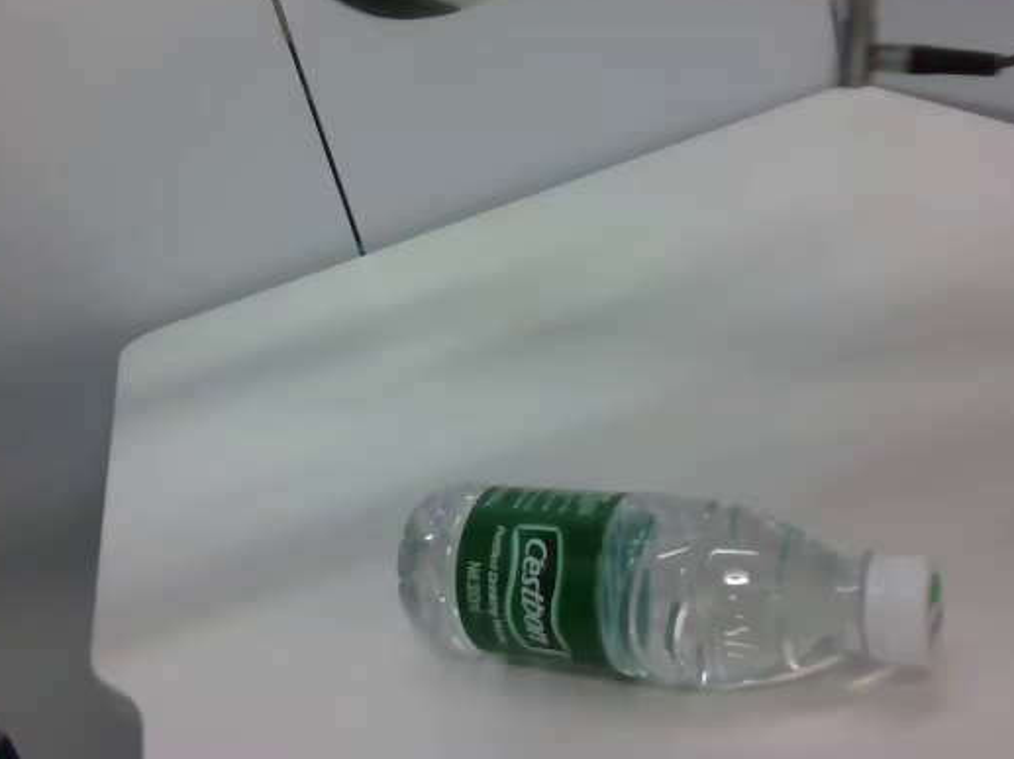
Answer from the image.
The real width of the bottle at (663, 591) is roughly 6 centimeters.
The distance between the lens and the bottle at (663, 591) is 38 centimeters.
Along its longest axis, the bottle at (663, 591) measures 18 centimeters.
